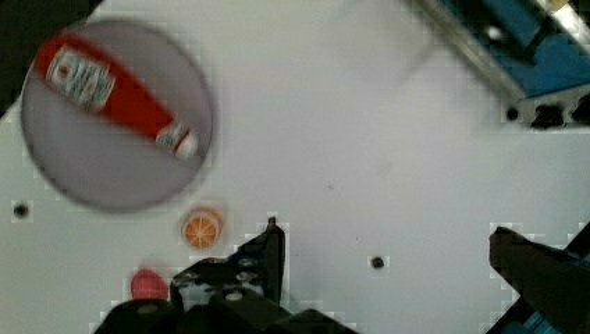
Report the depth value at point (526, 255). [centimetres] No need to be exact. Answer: ~15 centimetres
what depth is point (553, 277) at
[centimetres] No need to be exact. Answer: ~13 centimetres
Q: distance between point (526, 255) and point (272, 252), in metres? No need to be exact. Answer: ~0.09 metres
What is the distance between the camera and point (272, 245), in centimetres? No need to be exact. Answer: ~14 centimetres
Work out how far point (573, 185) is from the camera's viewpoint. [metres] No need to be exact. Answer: ~0.57 metres
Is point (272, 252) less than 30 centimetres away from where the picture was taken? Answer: Yes
